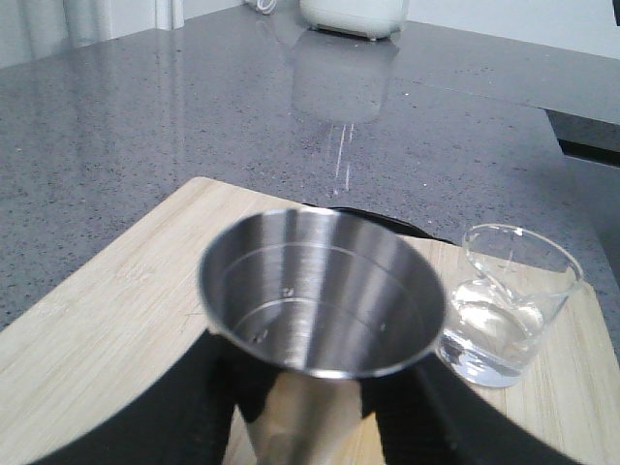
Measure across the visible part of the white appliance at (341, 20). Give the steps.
True span ≈ 19.2 cm
Endpoints: (306, 20), (403, 20)
Apparent span = 403 − 306 = 97 px
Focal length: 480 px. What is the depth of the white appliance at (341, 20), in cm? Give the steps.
Distance = focal length × true span ÷ apparent span = 480 × 19.2 ÷ 97 = 95.0 cm
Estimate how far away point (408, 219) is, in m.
0.378
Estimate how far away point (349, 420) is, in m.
0.091
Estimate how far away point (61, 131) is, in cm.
42.2
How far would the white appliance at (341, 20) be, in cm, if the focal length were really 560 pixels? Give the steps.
Distance = focal length × true span ÷ apparent span = 560 × 19.2 ÷ 97 = 110.8 cm
